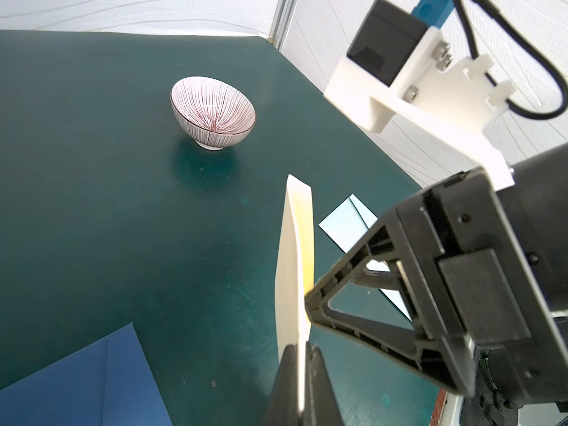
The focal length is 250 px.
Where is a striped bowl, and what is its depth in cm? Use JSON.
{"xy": [214, 112], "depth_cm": 38.9}
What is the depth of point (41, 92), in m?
0.313
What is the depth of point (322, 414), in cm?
6.4
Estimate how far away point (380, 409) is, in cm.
27.4
